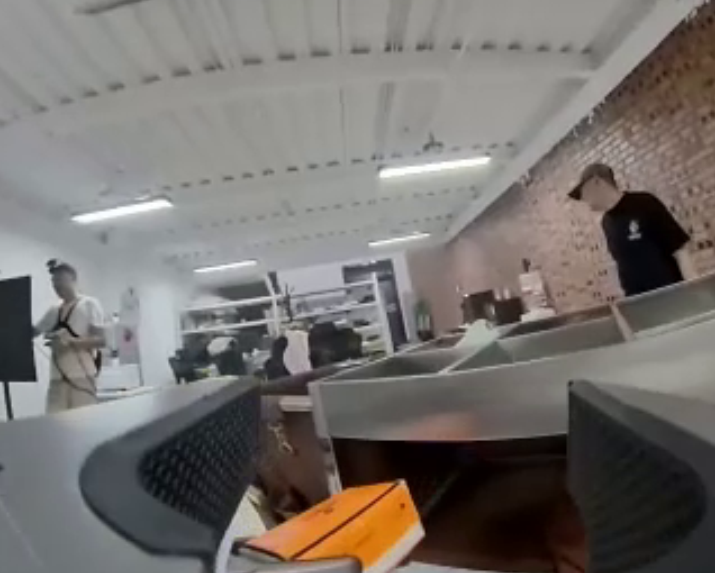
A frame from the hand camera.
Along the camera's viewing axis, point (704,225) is 150 cm out.
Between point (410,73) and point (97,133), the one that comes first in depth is point (410,73).
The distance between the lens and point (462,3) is 156 cm.
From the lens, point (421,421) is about 40 cm away.
